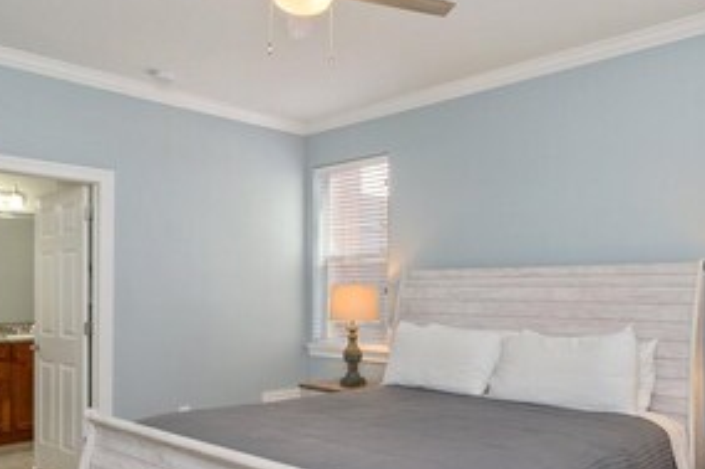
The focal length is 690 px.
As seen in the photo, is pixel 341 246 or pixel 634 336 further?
pixel 341 246

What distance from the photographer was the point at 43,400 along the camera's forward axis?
16.8 ft

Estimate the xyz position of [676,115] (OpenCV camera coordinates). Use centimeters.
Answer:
(171, -61, 356)

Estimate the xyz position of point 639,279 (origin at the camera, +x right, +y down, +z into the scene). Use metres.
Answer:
(1.52, 0.24, 3.50)

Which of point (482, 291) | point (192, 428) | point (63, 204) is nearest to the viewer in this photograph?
point (192, 428)

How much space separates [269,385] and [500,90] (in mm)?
2831

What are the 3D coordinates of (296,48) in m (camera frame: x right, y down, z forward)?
(-0.30, -1.06, 4.12)

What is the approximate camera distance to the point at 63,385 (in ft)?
15.9

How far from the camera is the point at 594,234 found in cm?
386

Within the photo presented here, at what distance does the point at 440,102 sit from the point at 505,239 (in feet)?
3.60

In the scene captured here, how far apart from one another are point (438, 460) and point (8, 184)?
17.5 ft

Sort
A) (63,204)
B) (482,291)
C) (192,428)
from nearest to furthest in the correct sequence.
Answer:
(192,428) < (482,291) < (63,204)

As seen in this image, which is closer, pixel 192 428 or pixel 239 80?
pixel 192 428

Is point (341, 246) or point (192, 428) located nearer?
point (192, 428)

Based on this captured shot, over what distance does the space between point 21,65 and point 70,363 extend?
1935 mm

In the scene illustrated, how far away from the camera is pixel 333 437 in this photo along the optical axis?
2.65m

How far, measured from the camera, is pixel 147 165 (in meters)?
4.85

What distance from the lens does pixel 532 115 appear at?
4225mm

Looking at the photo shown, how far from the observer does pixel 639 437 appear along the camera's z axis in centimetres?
281

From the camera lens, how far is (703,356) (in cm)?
330

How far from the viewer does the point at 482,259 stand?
442cm

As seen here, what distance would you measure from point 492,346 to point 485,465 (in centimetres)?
160

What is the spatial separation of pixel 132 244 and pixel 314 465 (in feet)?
9.53
